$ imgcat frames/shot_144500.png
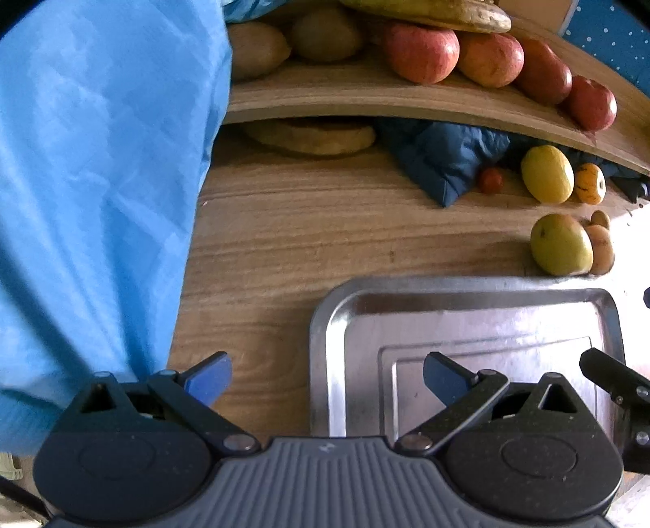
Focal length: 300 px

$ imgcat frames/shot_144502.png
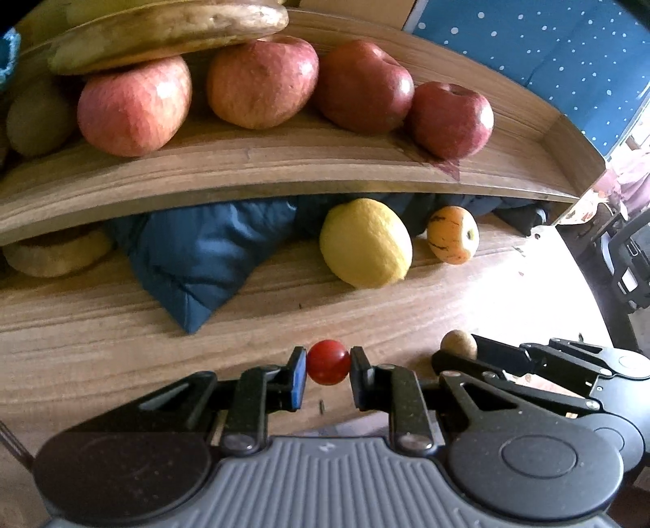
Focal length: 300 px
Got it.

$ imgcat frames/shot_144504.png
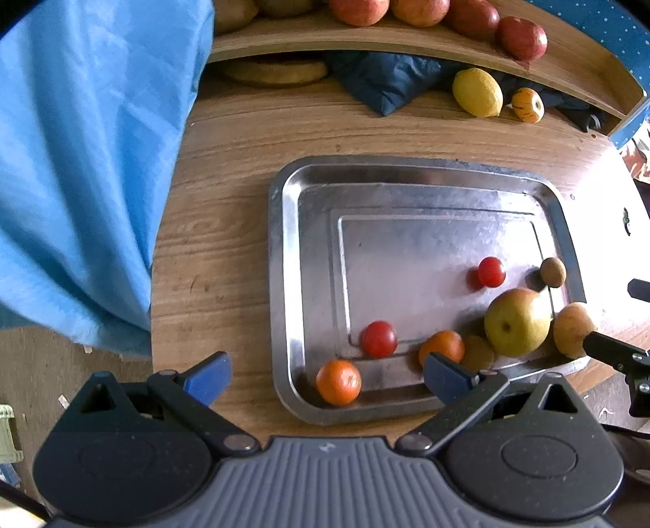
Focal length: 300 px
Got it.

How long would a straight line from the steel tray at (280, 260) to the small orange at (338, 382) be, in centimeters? 9.1 cm
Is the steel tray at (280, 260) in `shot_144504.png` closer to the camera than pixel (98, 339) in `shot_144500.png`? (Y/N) N
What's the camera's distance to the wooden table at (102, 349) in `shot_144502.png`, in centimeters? 13.9 cm
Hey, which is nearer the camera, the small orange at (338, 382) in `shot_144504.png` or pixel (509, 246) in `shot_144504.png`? the small orange at (338, 382) in `shot_144504.png`
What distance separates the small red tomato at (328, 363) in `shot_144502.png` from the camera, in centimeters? 13.6 cm
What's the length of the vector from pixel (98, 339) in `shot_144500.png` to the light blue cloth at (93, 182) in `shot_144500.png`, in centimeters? 8.6 cm
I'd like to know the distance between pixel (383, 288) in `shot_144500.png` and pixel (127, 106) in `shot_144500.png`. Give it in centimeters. 18.9 cm
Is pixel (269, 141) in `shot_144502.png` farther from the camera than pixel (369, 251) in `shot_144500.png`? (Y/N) N
